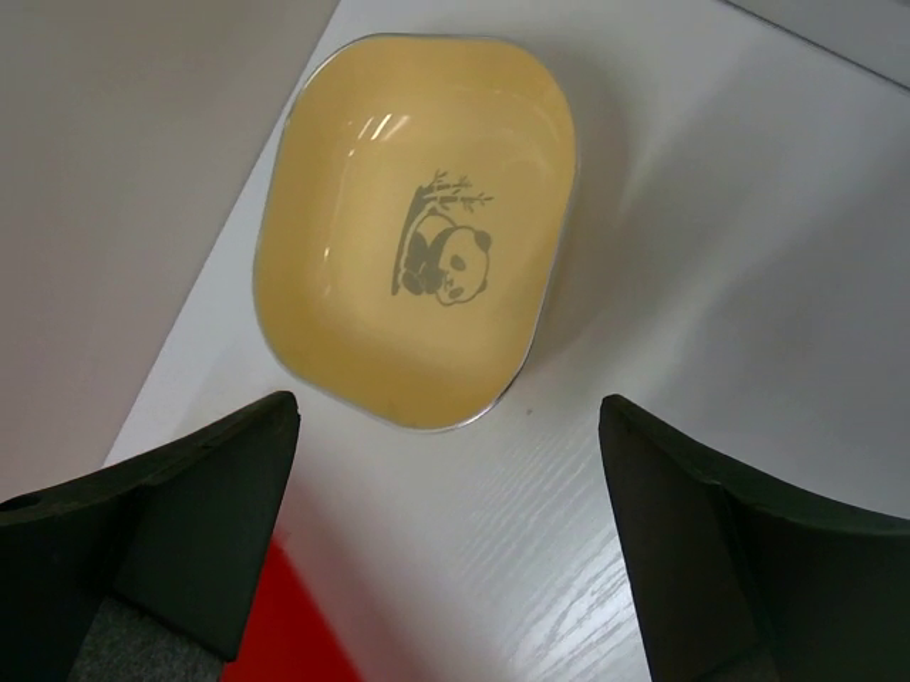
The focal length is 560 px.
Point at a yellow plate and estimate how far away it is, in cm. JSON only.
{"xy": [424, 176], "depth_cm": 24.4}
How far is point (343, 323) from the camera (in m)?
0.26
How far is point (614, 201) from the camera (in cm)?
20.4
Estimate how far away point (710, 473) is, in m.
0.09
